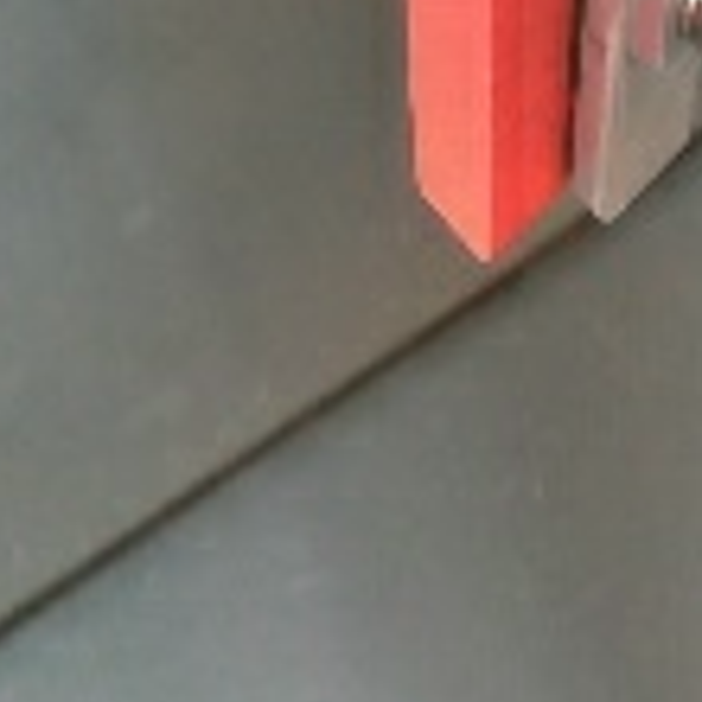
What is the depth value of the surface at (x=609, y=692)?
Around 22.7 centimeters

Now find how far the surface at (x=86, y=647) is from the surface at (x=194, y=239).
Around 7.7 centimeters

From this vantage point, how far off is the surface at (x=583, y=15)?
Around 11.8 centimeters

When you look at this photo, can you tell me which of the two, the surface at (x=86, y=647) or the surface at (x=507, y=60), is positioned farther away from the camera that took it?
The surface at (x=86, y=647)

